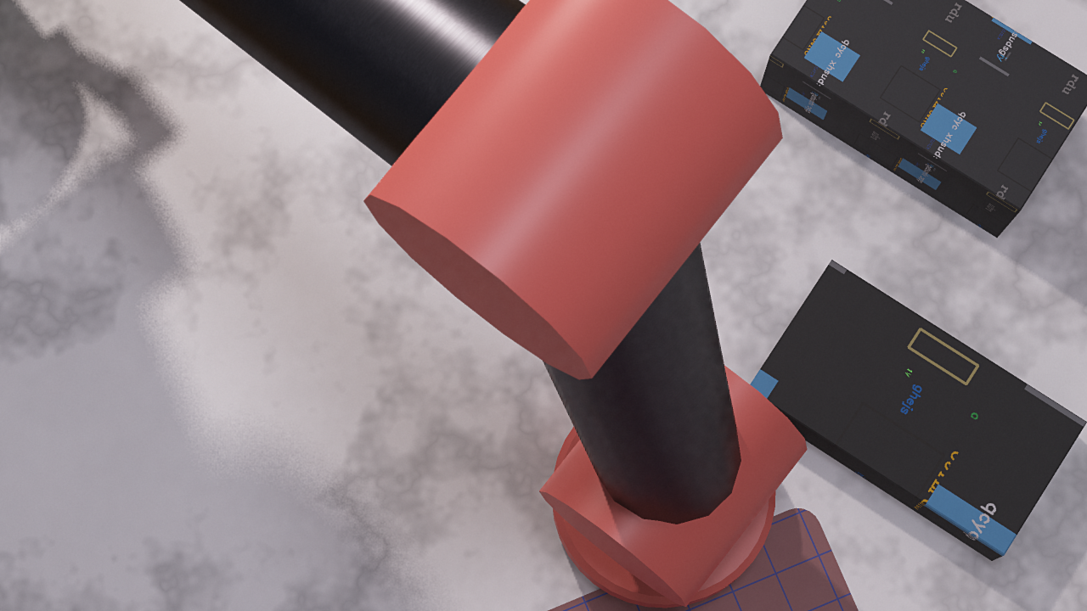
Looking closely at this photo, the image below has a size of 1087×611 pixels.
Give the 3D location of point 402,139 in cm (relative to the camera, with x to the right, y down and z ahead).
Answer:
(-4.7, -5.6, 75.4)

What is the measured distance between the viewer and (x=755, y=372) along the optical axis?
130.3 centimetres

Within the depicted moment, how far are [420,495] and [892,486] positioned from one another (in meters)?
0.267

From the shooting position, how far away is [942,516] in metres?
1.253

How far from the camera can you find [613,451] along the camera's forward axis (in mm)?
976

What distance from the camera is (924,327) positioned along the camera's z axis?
1.270 metres

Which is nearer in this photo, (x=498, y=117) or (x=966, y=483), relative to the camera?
(x=498, y=117)

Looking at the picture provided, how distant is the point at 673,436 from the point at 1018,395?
14.56 inches

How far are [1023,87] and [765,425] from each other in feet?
0.914

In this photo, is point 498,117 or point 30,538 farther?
point 30,538

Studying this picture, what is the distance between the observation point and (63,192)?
1.325 meters

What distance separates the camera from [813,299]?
1.274 meters

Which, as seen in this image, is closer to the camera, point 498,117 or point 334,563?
point 498,117

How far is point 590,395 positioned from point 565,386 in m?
0.017

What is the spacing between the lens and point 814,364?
1266 millimetres

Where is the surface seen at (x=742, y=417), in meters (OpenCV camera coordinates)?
(0.099, 0.056, 1.123)

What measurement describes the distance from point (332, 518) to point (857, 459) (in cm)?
29.9

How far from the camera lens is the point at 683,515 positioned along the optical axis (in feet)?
3.615

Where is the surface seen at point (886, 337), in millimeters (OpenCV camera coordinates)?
(193, 18, 1269)

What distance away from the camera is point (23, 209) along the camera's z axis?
1.323 meters

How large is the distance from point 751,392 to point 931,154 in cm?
21.7
